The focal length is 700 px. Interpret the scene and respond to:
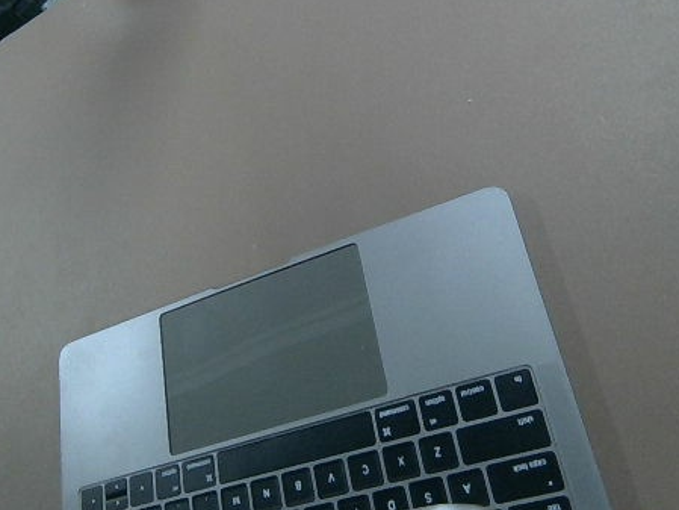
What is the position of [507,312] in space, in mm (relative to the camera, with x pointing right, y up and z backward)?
(80, -27, -337)

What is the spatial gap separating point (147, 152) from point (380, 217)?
0.628 feet

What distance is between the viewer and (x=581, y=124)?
13.97 inches

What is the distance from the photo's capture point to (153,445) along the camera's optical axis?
0.404 metres

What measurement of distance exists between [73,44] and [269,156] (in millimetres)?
235

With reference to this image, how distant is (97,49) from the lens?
1.777 ft

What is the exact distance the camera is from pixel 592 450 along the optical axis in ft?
1.020

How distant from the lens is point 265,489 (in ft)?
1.198

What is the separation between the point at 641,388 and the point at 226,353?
0.711ft

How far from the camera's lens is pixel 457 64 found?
39.6 cm

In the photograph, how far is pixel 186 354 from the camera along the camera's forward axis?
0.412 metres

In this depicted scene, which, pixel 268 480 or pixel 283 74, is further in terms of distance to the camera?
pixel 283 74

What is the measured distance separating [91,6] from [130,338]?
29.2 cm

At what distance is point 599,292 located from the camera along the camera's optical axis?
1.080 feet

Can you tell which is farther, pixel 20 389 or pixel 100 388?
pixel 20 389

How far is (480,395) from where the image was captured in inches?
13.03

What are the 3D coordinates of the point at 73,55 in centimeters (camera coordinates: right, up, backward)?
(-21.4, 16.0, -55.3)

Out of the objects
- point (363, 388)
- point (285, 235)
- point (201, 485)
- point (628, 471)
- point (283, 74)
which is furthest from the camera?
point (283, 74)

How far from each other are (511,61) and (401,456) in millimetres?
217

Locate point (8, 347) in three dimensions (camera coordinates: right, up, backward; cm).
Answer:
(-23.5, -6.5, -49.3)

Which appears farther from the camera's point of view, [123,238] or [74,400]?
[123,238]

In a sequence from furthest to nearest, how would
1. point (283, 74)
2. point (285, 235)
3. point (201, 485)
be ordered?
point (283, 74) > point (285, 235) > point (201, 485)

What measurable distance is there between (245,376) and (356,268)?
0.283ft
